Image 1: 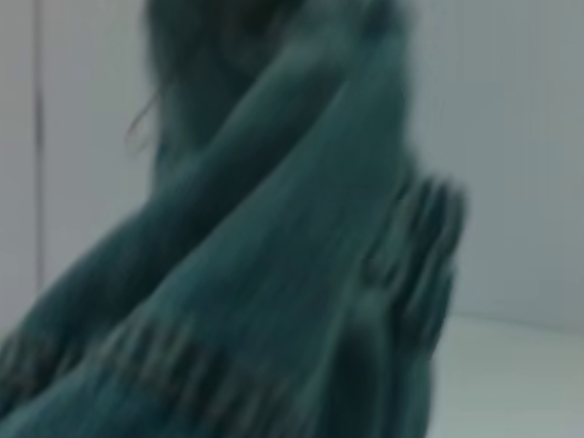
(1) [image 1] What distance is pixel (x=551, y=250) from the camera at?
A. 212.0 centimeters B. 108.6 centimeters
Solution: B
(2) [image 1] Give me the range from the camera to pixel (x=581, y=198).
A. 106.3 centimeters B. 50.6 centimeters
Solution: A
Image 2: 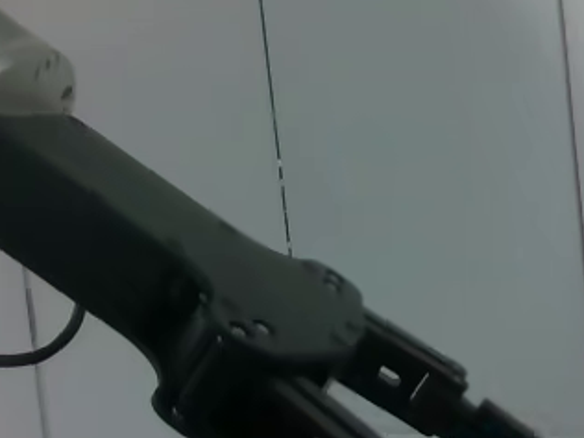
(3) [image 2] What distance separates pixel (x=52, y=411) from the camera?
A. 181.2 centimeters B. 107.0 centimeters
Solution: B
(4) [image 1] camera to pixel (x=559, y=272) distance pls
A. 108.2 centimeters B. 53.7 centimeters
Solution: A
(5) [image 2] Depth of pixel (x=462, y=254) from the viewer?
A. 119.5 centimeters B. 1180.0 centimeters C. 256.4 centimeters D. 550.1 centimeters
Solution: A
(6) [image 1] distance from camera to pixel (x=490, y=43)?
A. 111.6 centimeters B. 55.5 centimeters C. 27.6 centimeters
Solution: A
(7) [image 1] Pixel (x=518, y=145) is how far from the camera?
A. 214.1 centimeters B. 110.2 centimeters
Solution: B
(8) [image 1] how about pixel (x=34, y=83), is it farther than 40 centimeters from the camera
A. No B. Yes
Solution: B
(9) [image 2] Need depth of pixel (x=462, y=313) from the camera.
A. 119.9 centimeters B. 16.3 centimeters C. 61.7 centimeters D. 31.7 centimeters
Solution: A
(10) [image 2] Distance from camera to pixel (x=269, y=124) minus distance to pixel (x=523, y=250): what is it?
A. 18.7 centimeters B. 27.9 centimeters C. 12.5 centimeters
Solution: A
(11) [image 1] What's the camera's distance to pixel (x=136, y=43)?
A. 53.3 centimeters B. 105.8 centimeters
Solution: B
